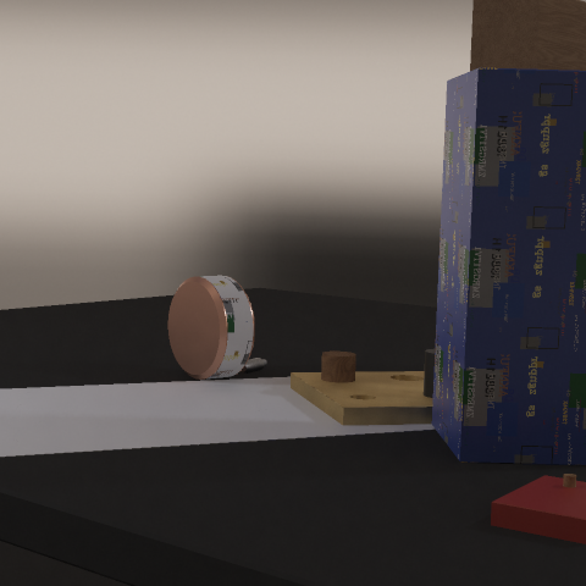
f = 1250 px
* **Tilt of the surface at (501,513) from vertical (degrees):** 0°
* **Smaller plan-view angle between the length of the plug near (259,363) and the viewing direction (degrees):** 28°
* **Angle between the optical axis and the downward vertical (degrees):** 84°
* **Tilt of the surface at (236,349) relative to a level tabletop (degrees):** 71°
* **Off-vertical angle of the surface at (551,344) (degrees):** 0°
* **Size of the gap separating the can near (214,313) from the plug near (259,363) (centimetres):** 1.8cm
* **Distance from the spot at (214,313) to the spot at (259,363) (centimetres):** 9.7cm
